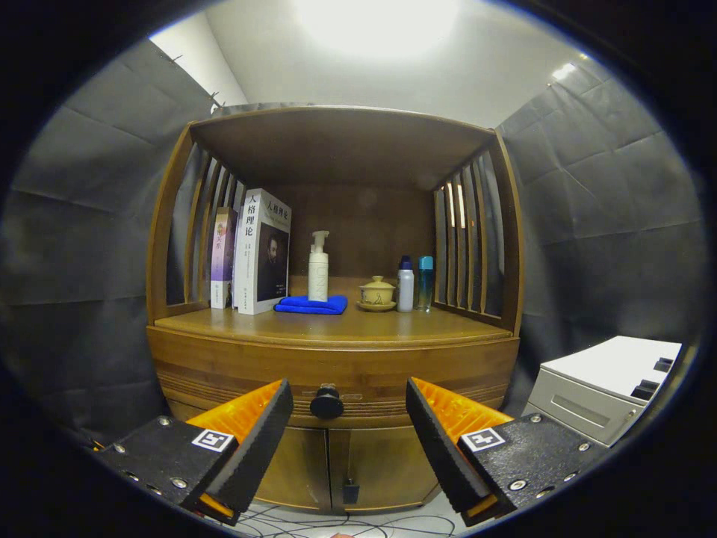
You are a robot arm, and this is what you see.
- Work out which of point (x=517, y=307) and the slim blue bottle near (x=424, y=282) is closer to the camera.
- It looks like point (x=517, y=307) is nearer.
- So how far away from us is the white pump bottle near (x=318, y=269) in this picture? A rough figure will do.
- That's 53 centimeters.
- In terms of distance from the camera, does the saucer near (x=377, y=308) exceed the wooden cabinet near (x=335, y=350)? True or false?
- True.
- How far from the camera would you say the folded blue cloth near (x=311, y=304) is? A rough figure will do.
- 47 centimeters, roughly.
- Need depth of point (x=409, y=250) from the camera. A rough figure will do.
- Somewhere near 66 centimeters.
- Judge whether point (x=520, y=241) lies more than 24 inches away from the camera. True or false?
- False.
